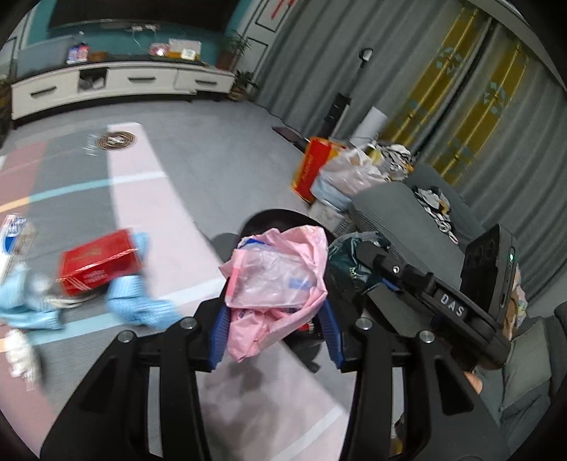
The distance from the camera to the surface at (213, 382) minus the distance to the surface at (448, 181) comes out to -1.12 meters.
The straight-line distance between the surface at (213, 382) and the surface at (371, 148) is 1.35 meters.
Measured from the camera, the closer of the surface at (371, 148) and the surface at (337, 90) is the surface at (371, 148).
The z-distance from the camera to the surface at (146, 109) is 1.27 meters.
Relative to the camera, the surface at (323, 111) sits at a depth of 1.87 meters.
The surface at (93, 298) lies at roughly 0.16 meters from the camera.
